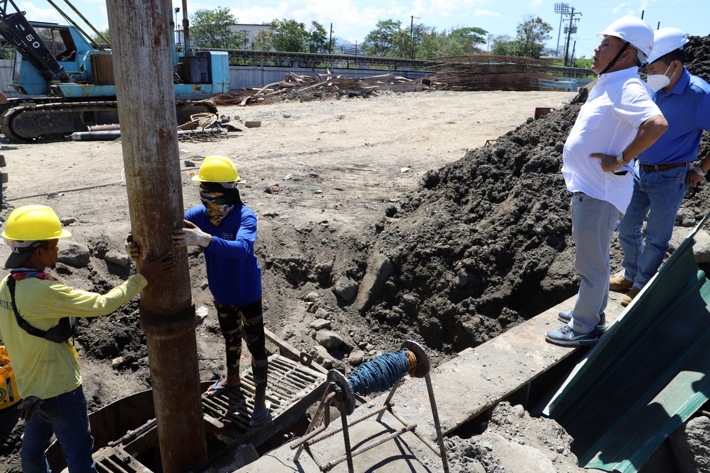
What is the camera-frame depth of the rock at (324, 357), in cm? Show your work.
Opposite edges: (312, 348), (331, 367)
Actual size across the view: about 25.9 cm
Size in the image = sqrt((331 - 312)^2 + (367 - 348)^2) = 27 px
Focal length: about 510 px
Distance from the camera = focal length * actual size / size in the image = 510 * 25.9 / 27 = 489.2 cm
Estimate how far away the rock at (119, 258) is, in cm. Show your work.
Opposite edges: (104, 255), (130, 262)
Actual size across the view: about 28.4 cm
Size in the image = sqrt((130 - 104)^2 + (262 - 255)^2) = 27 px
Distance from the camera = focal length * actual size / size in the image = 510 * 28.4 / 27 = 536.4 cm
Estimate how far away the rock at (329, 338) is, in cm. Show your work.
Opposite edges: (315, 337), (343, 342)
Actual size across the view: about 29.1 cm
Size in the image = sqrt((343 - 315)^2 + (342 - 337)^2) = 28 px
Distance from the camera = focal length * actual size / size in the image = 510 * 29.1 / 28 = 530.0 cm
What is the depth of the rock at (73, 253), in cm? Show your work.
Opposite edges: (57, 253), (90, 253)
Actual size across the view: about 32.9 cm
Size in the image = 90 - 57 = 33 px
Distance from the camera = focal length * actual size / size in the image = 510 * 32.9 / 33 = 508.5 cm
